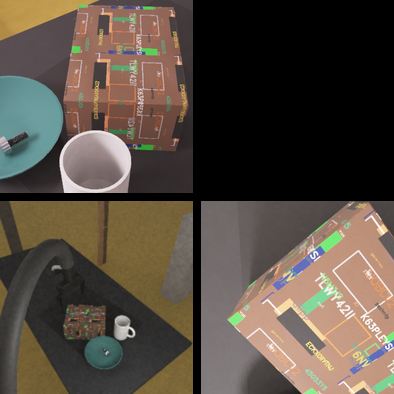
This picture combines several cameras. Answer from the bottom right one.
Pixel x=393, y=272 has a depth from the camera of 205 millimetres.
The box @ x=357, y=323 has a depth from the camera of 220 millimetres.
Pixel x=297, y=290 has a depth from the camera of 212 millimetres.
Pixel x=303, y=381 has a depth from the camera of 239 millimetres.
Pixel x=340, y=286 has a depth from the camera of 210 millimetres.
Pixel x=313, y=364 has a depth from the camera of 233 millimetres.
